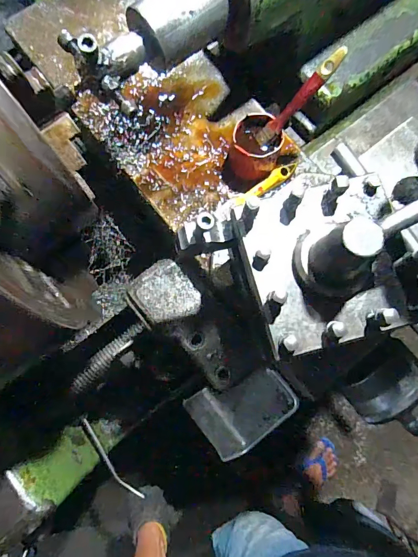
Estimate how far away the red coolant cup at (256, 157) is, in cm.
47.8
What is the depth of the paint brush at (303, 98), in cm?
42.4
